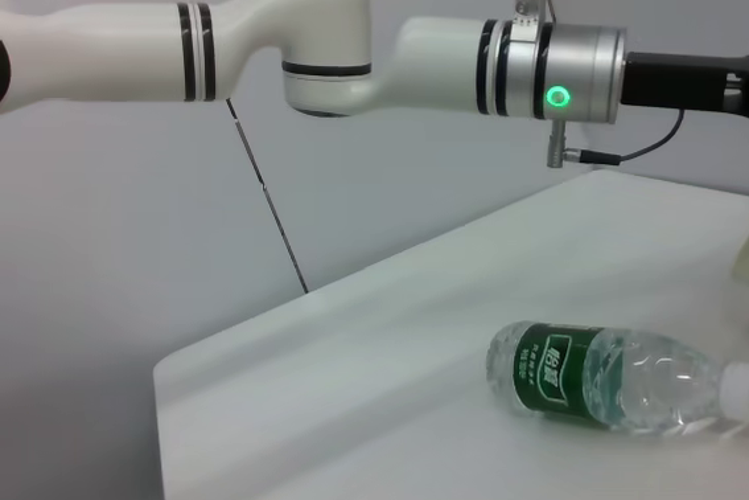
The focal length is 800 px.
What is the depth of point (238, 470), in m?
0.61
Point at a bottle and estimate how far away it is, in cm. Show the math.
Pixel: (617, 378)
Edges: (621, 428), (635, 331)
Span in pixels = sqrt((635 - 621)**2 + (428 - 331)**2) = 98 px
True span ~ 6.0 cm
Distance from the camera = focal length * true span / span in pixels = 800 * 6.0 / 98 = 49.0 cm
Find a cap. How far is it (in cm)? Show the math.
Pixel: (744, 386)
Edges: (744, 364), (744, 421)
Span in pixels = 421 - 364 = 57 px
True span ~ 3.1 cm
Distance from the camera = focal length * true span / span in pixels = 800 * 3.1 / 57 = 43.5 cm
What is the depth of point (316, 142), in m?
0.93
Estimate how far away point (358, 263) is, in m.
0.99
